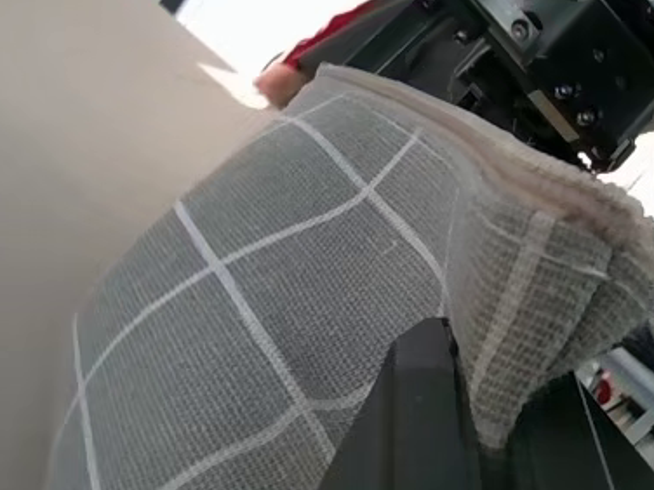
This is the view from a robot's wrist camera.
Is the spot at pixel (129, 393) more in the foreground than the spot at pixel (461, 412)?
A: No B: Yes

A

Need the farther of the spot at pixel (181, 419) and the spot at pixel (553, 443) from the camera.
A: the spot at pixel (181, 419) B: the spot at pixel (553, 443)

A

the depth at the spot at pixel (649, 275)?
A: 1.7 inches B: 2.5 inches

B

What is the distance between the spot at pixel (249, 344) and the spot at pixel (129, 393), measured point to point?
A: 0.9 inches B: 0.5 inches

A

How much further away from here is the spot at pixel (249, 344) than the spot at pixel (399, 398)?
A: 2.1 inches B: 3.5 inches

A

